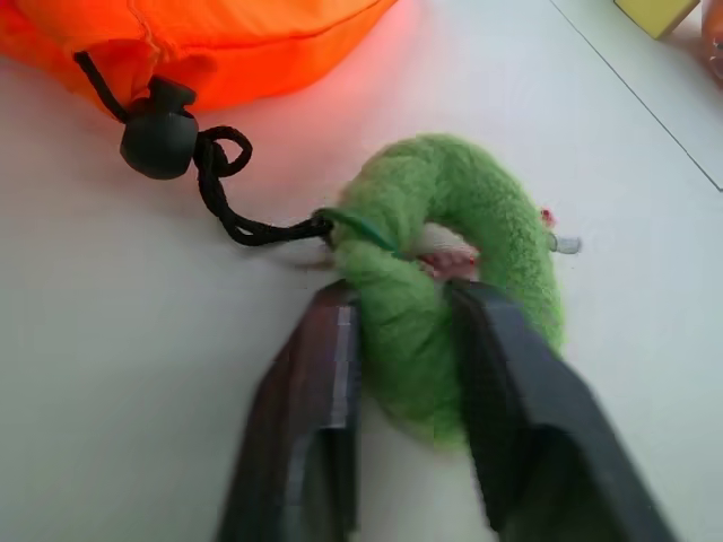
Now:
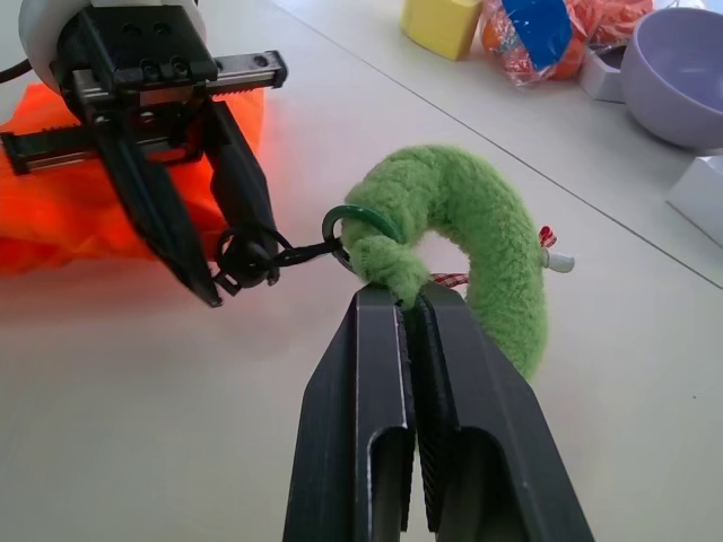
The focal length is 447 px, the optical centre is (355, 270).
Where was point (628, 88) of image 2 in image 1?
out of view
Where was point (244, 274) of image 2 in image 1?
moved
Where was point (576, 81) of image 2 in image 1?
out of view
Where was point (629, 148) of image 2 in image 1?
out of view
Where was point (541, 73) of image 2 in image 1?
out of view
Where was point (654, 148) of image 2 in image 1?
out of view
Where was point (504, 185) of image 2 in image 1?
moved
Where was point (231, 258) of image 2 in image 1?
moved
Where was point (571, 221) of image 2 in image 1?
out of view
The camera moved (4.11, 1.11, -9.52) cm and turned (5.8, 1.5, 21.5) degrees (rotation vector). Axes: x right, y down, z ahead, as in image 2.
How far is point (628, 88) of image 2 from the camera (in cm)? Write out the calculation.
In image 1: out of view, so can't triangulate
Estimated depth ≈ 34.0 cm
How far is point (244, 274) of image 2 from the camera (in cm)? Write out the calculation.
In image 1: it moved, so can't triangulate
Estimated depth ≈ 15.4 cm
